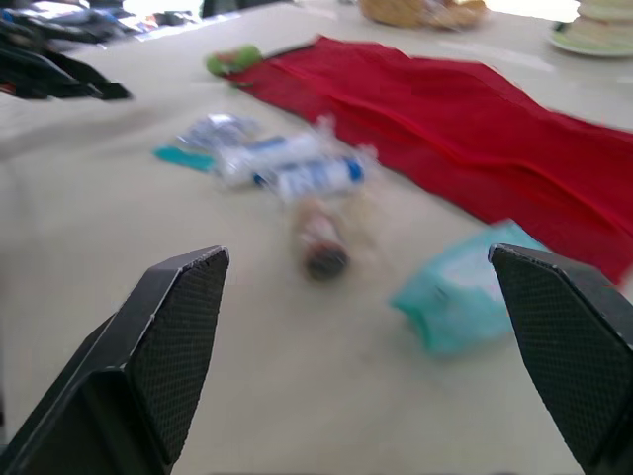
Tell me the distance from the viewpoint to pixel (x=279, y=99). Measure in m. Answer: ~0.433m.
What distance is there between pixel (x=173, y=450) and pixel (x=525, y=120), in m? Answer: ~0.375m.
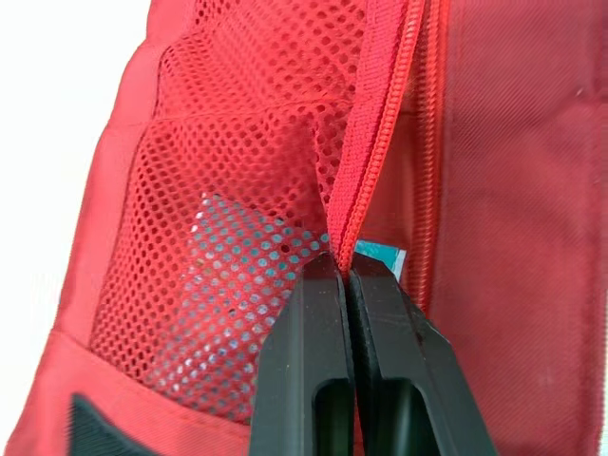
Tell me the distance from the viewpoint to pixel (x=298, y=17). Measure in m. Answer: ~0.110m.
What distance is there between the zipper at (x=379, y=123) and pixel (x=258, y=319), in m? Answer: ~0.061m.
